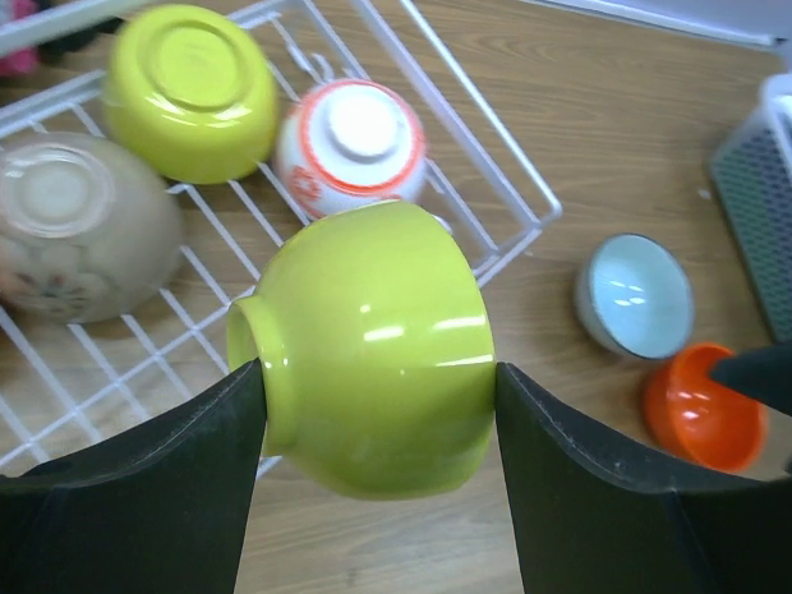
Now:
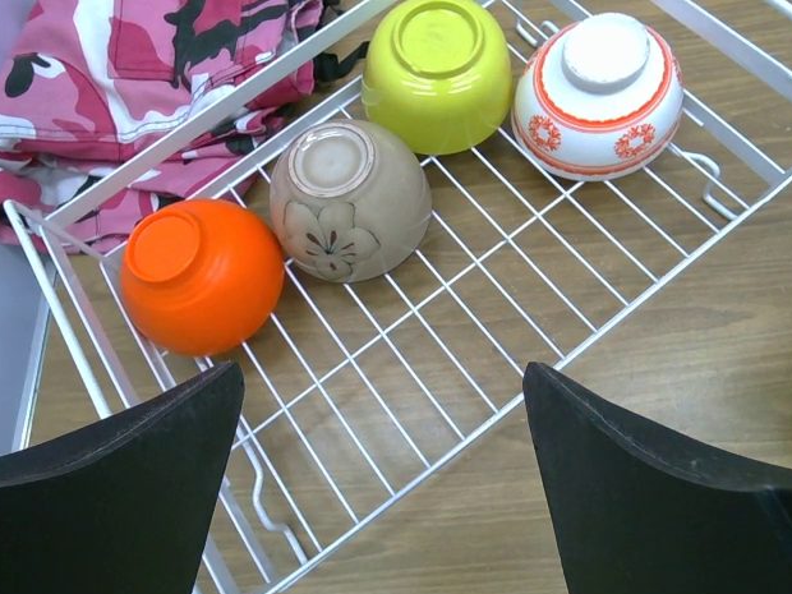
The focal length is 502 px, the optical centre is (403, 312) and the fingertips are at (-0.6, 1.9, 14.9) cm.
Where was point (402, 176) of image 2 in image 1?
[147, 216]
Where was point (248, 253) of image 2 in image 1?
out of view
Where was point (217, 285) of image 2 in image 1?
out of view
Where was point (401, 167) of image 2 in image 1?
[147, 205]
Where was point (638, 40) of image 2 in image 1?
[391, 120]
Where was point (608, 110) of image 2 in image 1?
[363, 177]
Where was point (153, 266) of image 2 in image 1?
out of view
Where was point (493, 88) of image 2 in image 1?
[256, 128]
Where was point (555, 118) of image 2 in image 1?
[315, 173]
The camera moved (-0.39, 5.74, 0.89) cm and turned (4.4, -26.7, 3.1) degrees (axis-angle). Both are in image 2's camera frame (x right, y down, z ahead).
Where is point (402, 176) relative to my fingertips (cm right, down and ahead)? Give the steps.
In image 1: (147, 216)
Lens distortion: small
With the camera's turn undone = (147, 216) rotated by (-4.4, 26.7, -3.1) degrees = (398, 271)
Parallax in y = 271 - 176 = 95 px
Pixels from centre = 271 - 312 = -41 px
Depth = (focal length * move down - pixels from centre * move ahead) / parallax = (502 * 5.74 - (-41) * 0.89) / 95 = (2881.48 - (-36.49)) / 95 = 2917.97 / 95 = 30.7 cm
Right of the camera = (x - centre x) * depth / focal length = (402 - 403) * 30.7 / 502 = -0.1 cm
Down from the camera = (y - centre y) * depth / focal length = (176 - 312) * 30.7 / 502 = -8.3 cm
Offset = (right, down, depth) - fingertips = (-0.1, -8.3, 30.7) - (-0.6, 1.9, 14.9) = (0.5, -10.2, 15.8) cm
Between the fingers? no
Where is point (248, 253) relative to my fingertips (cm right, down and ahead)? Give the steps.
In image 1: out of view, so can't triangulate
Depth ≈ 31.4 cm
Right of the camera = (x - centre x) * depth / focal length = (248 - 403) * 31.4 / 502 = -9.7 cm
Down from the camera = (y - centre y) * depth / focal length = (253 - 312) * 31.4 / 502 = -3.7 cm
Offset = (right, down, depth) - fingertips = (-9.7, -3.7, 31.4) - (-0.6, 1.9, 14.9) = (-9.1, -5.6, 16.5) cm
Between the fingers? no
